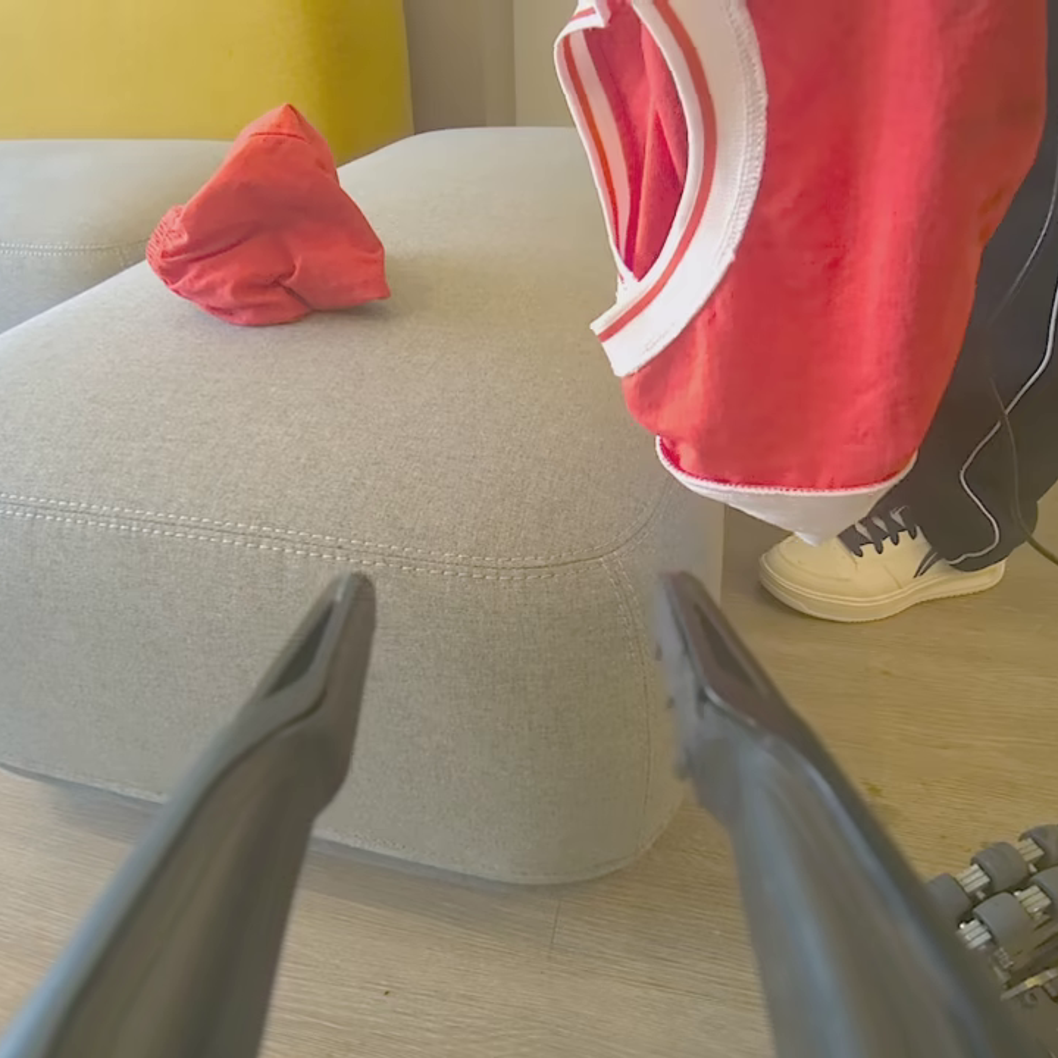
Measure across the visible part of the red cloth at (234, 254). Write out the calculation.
Real span: about 13.3 cm
Endpoints: (171, 289), (347, 194)
Span in the image = sqrt((347 - 171)^2 + (289 - 194)^2) = 200 px
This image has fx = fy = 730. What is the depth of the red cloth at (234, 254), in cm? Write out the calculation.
Depth = focal length * real span / span in the image = 730 * 13.3 / 200 = 48.5 cm
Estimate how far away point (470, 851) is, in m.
0.43
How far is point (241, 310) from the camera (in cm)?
47.7
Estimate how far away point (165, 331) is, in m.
0.48
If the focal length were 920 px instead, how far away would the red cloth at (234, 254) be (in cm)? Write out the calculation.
Depth = focal length * real span / span in the image = 920 * 13.3 / 200 = 61.2 cm
